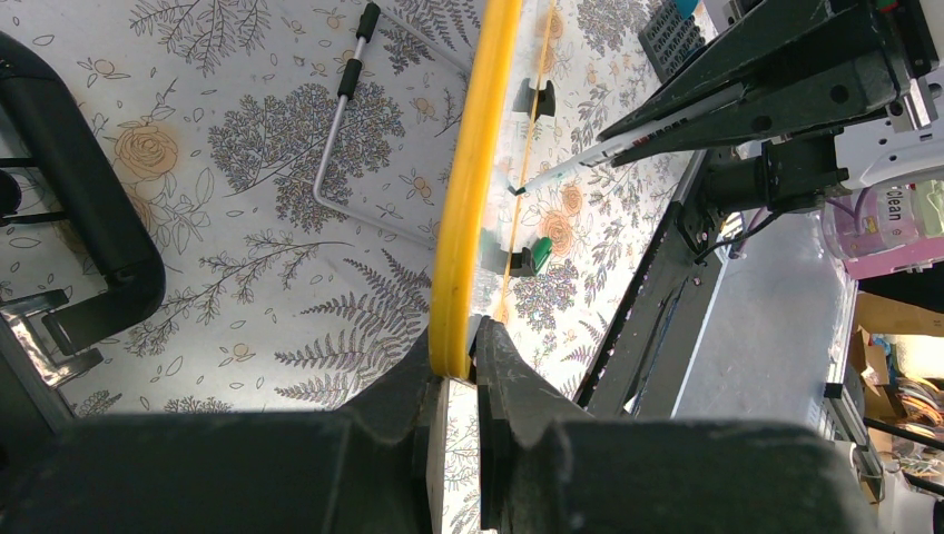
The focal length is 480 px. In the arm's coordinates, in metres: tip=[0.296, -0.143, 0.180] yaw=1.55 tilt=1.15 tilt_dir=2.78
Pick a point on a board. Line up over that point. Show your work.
Board: at (477, 167)
Spot straight below the gripper: (299, 341)
Gap right in the image ~ -0.035 m (as if seen from straight overhead; perspective puts the point's pixel right of the landing spot)
Gap up in the image ~ 0.028 m
Image right, in the arm's axes = (cos(yaw), sin(yaw)) = (cos(1.55), sin(1.55)) = (0.021, 1.000)
Image up, in the arm's axes = (-sin(yaw), cos(yaw)) = (-1.000, 0.021)
Move = gap right * image right + gap up * image up = -0.035 * (0.021, 1.000) + 0.028 * (-1.000, 0.021) = (-0.029, -0.034) m
Goal = tip + move = (0.296, -0.143) + (-0.029, -0.034) = (0.267, -0.177) m
Distance to move = sqrt((-0.029)**2 + (-0.034)**2) = 0.045 m
Lined up before moving (within 0.02 m)? 0.045 >= 0.02, so no
